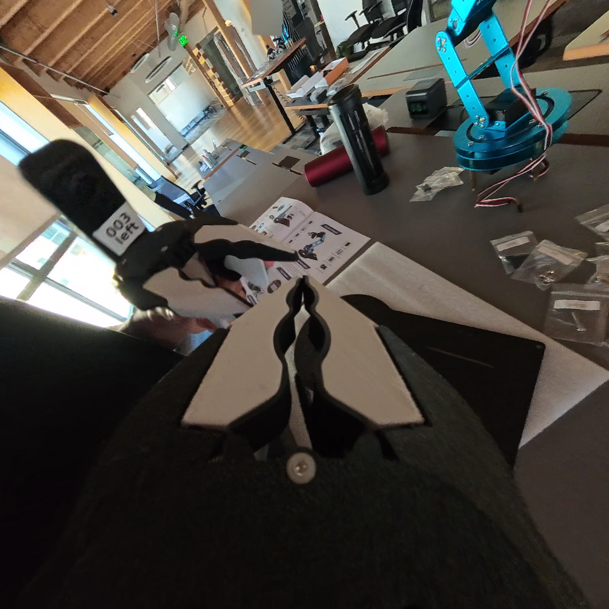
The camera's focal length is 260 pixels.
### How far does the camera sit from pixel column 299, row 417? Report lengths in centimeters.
33.5

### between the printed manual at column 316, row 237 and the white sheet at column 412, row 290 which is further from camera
printed manual

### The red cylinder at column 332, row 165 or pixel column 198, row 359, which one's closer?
pixel column 198, row 359

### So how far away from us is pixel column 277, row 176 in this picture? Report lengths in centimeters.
185.0

